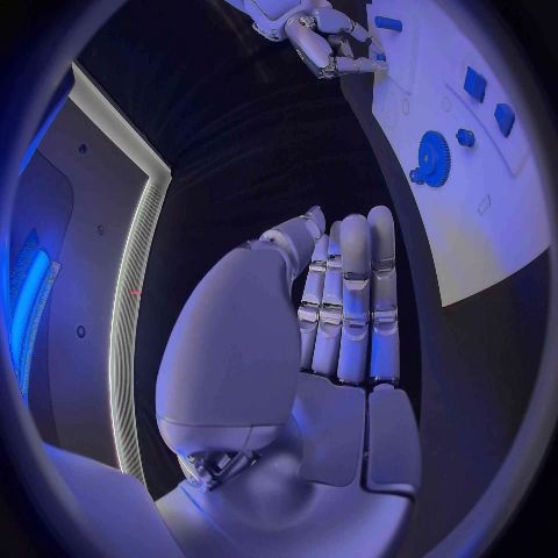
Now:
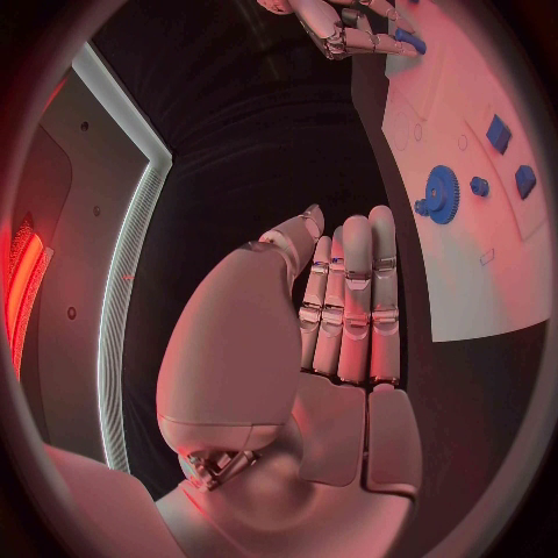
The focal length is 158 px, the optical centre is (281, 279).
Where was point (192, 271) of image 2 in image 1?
[198, 278]
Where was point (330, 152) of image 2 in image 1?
[325, 146]
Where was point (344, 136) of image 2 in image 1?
[338, 129]
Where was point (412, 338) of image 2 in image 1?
[421, 309]
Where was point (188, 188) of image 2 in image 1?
[189, 199]
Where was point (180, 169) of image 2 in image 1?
[180, 181]
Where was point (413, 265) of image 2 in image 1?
[415, 235]
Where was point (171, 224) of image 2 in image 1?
[175, 236]
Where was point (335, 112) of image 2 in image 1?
[327, 107]
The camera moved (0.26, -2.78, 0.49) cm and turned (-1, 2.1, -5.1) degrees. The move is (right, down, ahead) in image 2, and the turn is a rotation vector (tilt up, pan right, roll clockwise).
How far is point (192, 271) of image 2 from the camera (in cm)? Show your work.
In image 1: (198, 278)
Lens distortion: too large to triangulate
Estimated depth ≈ 84.1 cm
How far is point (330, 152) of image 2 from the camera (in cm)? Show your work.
In image 1: (325, 146)
Lens distortion: too large to triangulate
Estimated depth ≈ 78.5 cm
